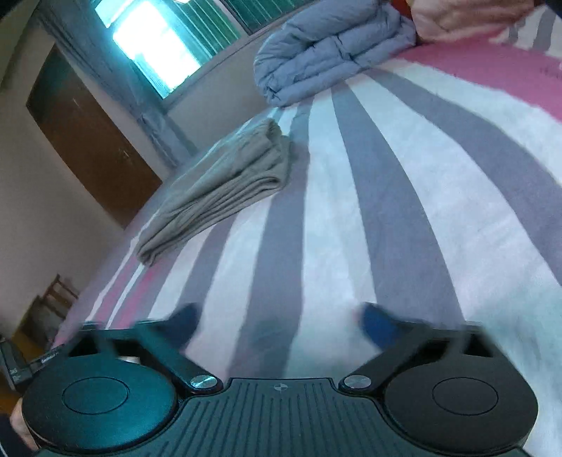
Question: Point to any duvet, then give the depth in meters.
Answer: (334, 46), 0.61 m

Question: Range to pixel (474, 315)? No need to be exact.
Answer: ~0.09 m.

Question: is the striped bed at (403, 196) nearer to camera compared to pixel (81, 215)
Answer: Yes.

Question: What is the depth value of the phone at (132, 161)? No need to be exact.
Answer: I can't find the phone in this picture.

